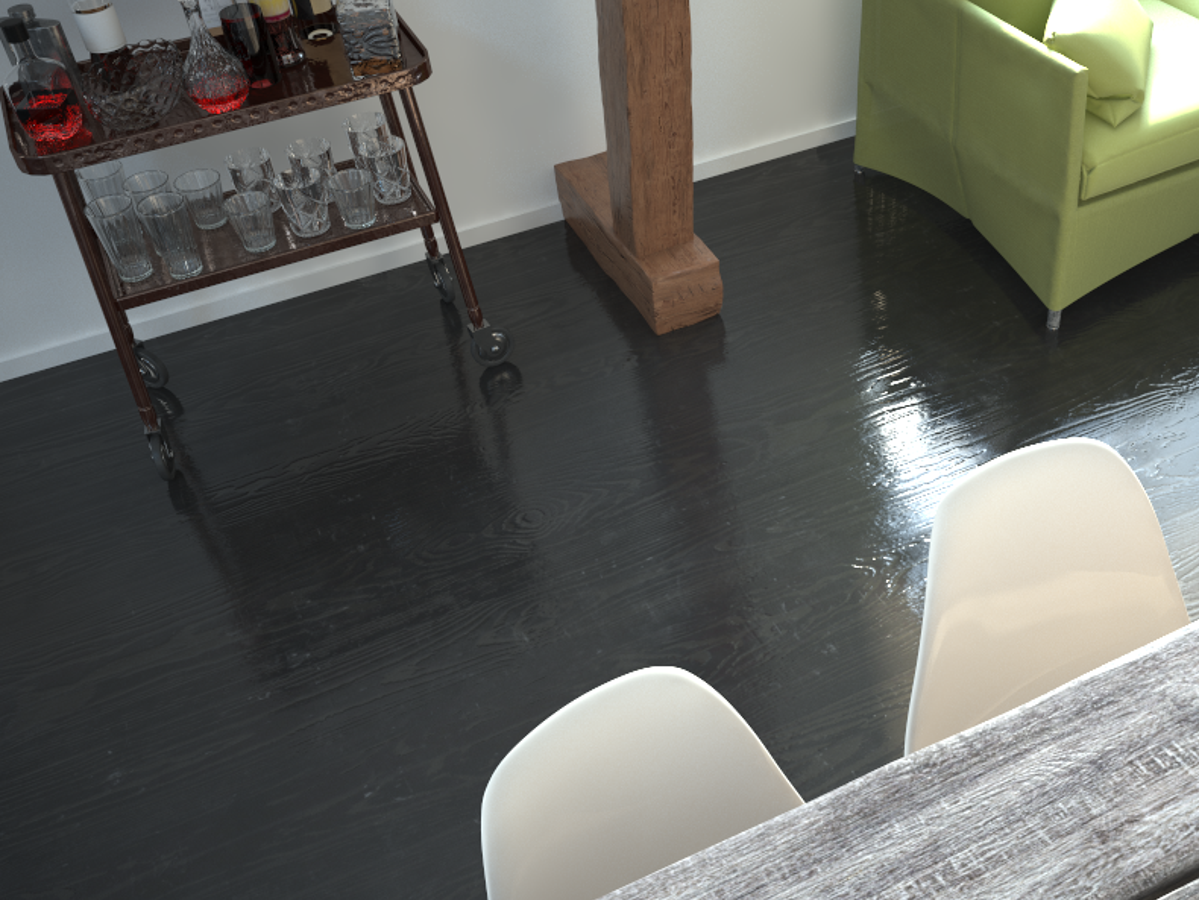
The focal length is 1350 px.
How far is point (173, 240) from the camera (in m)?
2.583
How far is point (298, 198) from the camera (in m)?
2.693
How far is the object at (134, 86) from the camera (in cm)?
248.9
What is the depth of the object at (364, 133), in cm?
291.2
